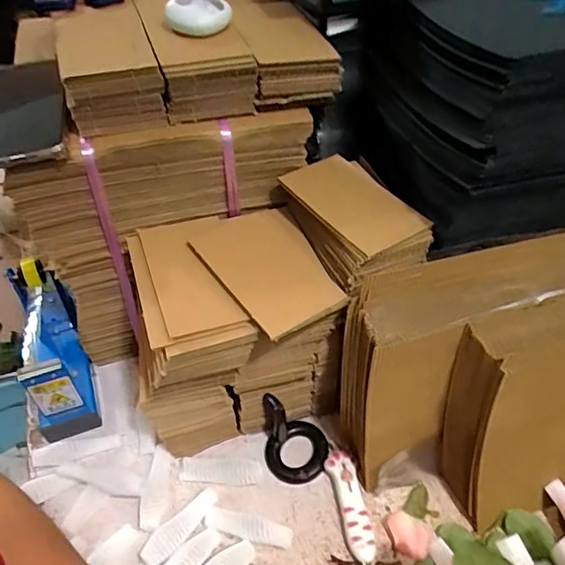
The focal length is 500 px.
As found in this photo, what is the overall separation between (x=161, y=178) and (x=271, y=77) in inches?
5.48

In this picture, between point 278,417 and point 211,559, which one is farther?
point 278,417

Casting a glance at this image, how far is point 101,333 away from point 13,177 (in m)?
0.237

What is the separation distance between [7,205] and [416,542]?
2.499 meters

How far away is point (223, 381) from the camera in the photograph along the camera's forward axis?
48.6 centimetres

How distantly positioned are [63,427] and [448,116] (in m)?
0.513

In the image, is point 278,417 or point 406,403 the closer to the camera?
point 406,403

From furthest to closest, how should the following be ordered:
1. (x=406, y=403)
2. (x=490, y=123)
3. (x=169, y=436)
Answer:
1. (x=169, y=436)
2. (x=406, y=403)
3. (x=490, y=123)

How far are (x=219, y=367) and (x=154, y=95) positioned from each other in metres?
0.241

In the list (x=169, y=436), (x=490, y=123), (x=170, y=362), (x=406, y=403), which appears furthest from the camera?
(x=169, y=436)

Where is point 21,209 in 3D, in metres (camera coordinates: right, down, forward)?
(-0.237, -0.067, 0.457)

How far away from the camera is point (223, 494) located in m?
0.528

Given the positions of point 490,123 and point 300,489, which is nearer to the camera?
point 490,123

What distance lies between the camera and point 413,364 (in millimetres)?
441

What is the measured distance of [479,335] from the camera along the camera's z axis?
42.4cm

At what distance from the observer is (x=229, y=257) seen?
0.518m

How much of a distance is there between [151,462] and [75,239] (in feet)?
0.830

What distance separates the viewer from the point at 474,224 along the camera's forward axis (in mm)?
452

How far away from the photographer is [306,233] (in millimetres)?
523

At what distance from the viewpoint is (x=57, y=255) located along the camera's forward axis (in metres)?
0.503

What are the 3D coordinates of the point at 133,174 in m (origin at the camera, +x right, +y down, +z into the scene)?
(-0.140, -0.101, 0.472)

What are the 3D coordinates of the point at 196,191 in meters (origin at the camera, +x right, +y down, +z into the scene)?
(-0.086, -0.092, 0.508)

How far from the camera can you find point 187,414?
50.5cm
